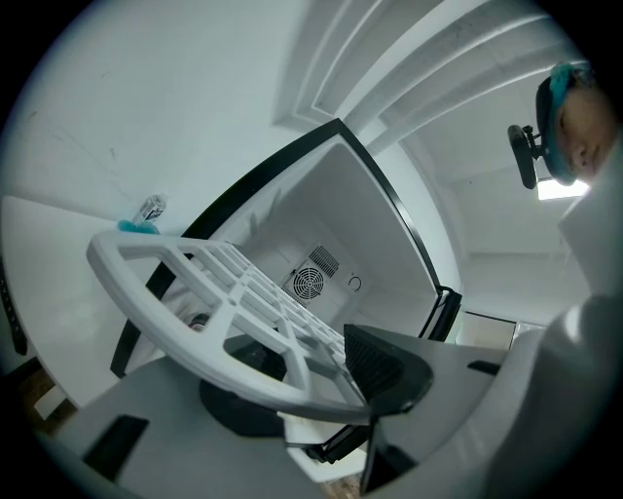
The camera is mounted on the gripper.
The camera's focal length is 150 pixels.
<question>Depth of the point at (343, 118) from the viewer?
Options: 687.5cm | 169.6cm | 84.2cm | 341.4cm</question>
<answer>84.2cm</answer>
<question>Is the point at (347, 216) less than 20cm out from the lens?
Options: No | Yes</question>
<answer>No</answer>
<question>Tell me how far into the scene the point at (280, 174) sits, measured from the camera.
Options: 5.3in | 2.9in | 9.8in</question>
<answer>5.3in</answer>
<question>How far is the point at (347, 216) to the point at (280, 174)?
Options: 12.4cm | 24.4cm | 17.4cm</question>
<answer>17.4cm</answer>
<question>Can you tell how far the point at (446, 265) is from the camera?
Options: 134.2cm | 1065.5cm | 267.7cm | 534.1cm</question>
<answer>134.2cm</answer>
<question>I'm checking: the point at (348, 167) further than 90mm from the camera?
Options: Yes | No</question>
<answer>Yes</answer>
